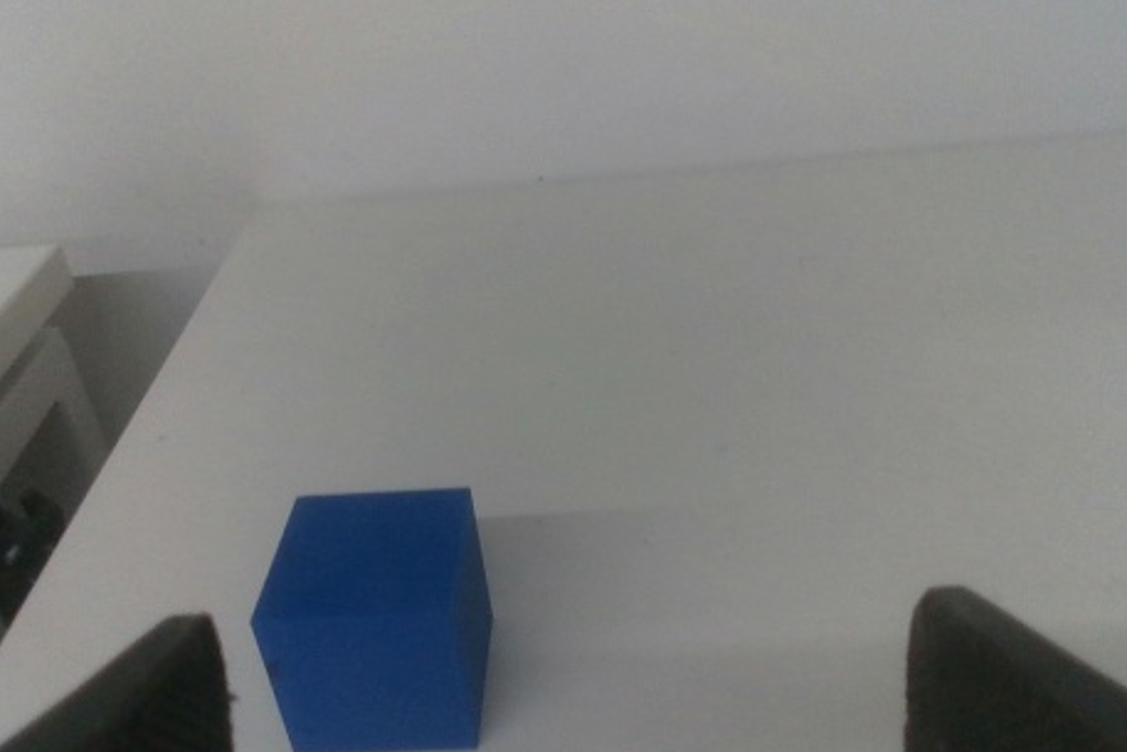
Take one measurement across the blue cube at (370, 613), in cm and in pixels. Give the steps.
Real size ≈ 6.4 cm
Edge pixels: (366, 495), (376, 751)
Size in the image = √((376 - 366)² + (751 - 495)²) = 256 px
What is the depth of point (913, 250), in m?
0.496
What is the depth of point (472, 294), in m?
0.502
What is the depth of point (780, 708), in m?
0.287
